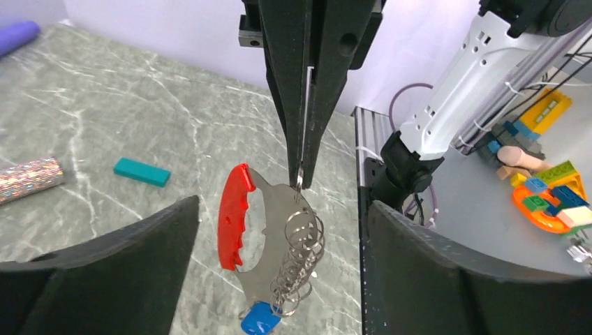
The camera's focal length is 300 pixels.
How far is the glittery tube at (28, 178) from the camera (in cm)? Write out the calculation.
True size ≈ 3.9 cm
Edge pixels: (23, 164), (33, 193)
Size in pixels = √((33 − 23)² + (193 − 164)²) = 31 px
Depth = focal length × true size / size in pixels = 300 × 3.9 / 31 = 37.7 cm
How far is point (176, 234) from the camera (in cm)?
12.3
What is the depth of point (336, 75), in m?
0.138
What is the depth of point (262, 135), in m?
0.601
